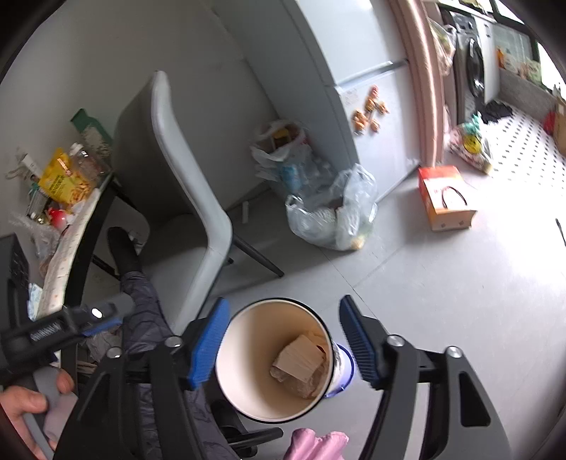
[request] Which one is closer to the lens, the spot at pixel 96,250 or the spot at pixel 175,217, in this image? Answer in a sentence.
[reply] The spot at pixel 175,217 is nearer.
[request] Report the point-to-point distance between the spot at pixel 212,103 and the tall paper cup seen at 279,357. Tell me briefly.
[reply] Best guess: 106.1cm.
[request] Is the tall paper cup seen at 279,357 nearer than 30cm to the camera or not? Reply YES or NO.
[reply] NO
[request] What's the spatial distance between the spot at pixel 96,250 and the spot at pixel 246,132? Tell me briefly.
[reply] Just about 111.9cm.
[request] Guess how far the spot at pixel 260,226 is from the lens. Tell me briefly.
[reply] About 115.2cm from the camera.
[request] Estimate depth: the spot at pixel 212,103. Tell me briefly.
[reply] 83.3cm from the camera.
